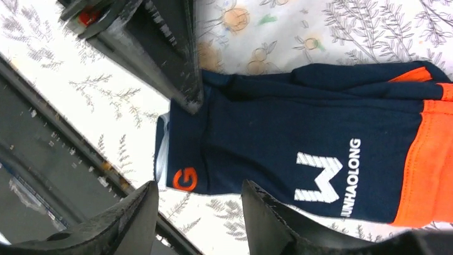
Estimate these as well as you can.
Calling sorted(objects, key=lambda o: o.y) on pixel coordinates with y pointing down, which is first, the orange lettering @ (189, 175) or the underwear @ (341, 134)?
The underwear.

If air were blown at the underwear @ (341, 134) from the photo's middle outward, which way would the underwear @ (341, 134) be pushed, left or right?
Right.

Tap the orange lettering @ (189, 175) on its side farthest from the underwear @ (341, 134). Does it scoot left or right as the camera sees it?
Right.

